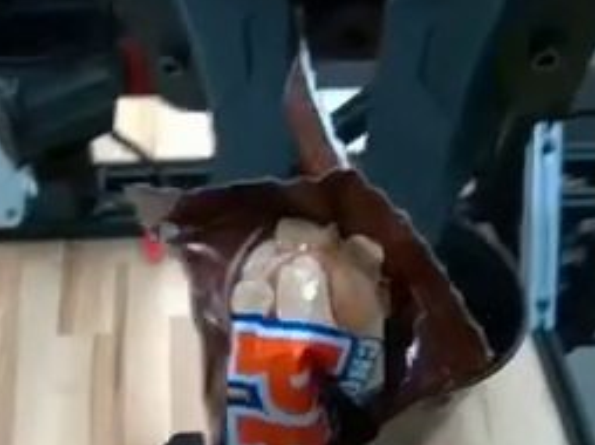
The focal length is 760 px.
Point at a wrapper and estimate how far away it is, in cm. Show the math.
Position in the image: (340, 336)
Opposite edges: (207, 395), (486, 345)
Size in the image = √((486 − 207)² + (395 − 345)²) = 283 px
Physical size ≈ 3.4 cm
Depth = focal length × physical size ÷ size in the image = 760 × 3.4 ÷ 283 = 9.1 cm
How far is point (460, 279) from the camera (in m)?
0.502
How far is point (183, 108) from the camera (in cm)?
14.5
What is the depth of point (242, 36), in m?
0.105
